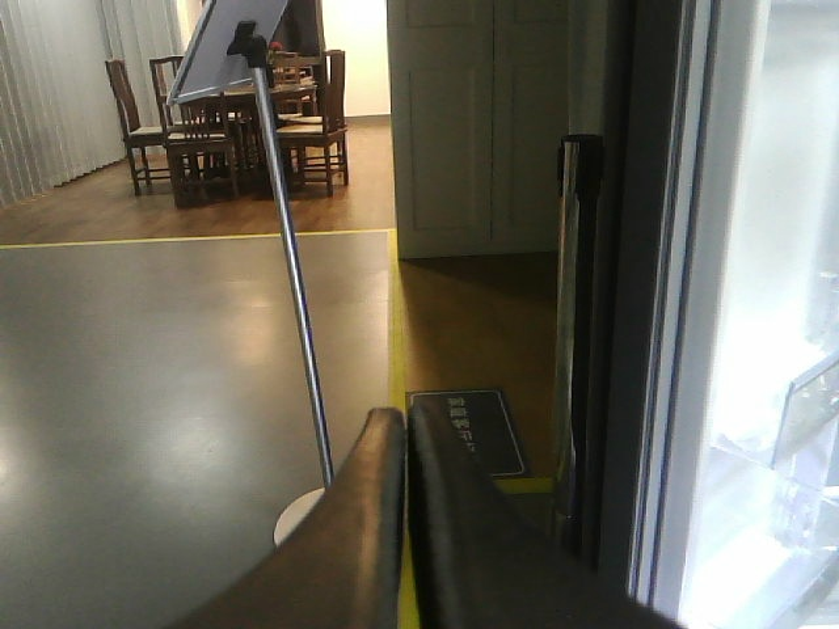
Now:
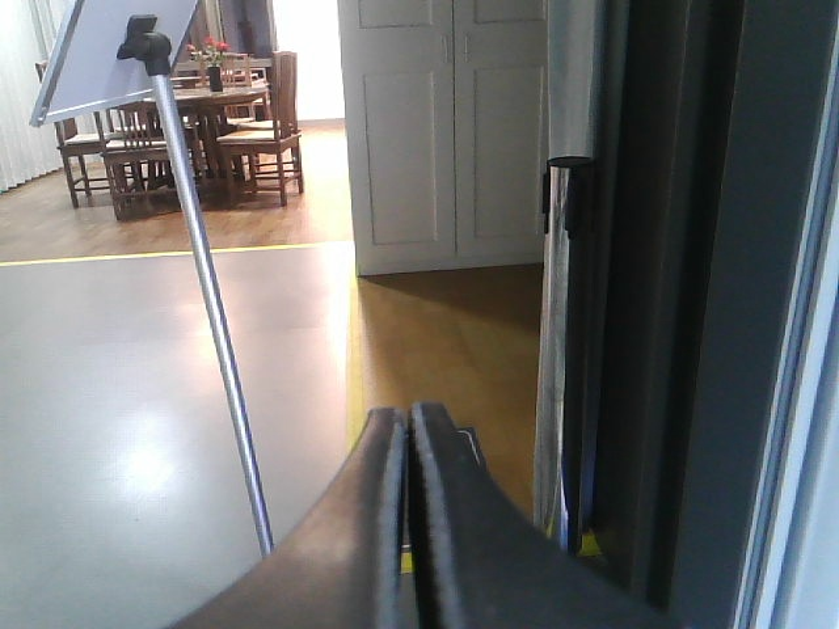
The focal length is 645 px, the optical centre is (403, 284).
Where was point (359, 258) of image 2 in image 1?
[401, 243]
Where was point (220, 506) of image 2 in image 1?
[280, 442]
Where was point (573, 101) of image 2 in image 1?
[589, 91]
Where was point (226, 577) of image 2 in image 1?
[286, 494]
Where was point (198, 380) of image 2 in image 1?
[257, 343]
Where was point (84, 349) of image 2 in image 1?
[155, 316]
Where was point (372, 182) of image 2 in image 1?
[415, 172]
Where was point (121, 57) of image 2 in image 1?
[230, 53]
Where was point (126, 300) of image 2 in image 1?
[189, 276]
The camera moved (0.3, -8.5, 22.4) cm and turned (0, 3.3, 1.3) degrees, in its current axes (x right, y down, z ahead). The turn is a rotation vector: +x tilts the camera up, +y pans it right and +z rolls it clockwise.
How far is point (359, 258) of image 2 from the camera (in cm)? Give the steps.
In image 1: (401, 243)
Lens distortion: small
With the camera's turn undone = (401, 243) rotated by (0, -3.3, -1.3) degrees = (363, 243)
Disparity in y = 243 - 258 = -15 px
Pixels from centre = 243 - 284 = -41 px
Depth = (focal length × move down - pixels from centre × move ahead) / disparity = (645 × (-8.5) - (-41) × 22.4) / (-15) = (-5482.5 - (-918.4)) / (-15) = -4564.1 / (-15) = 304.3 cm
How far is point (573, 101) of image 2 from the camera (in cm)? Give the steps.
In image 1: (589, 91)
Lens distortion: small
With the camera's turn undone = (589, 91) rotated by (0, -3.3, -1.3) degrees = (545, 90)
Disparity in x = 545 - 573 = -28 px
Pixels from centre = 545 - 403 = 142 px
Depth = (focal length × move right - pixels from centre × move ahead) / disparity = (645 × 0.3 - 142 × 22.4) / (-28) = (193.5 - 3180.8) / (-28) = -2987.3 / (-28) = 106.7 cm
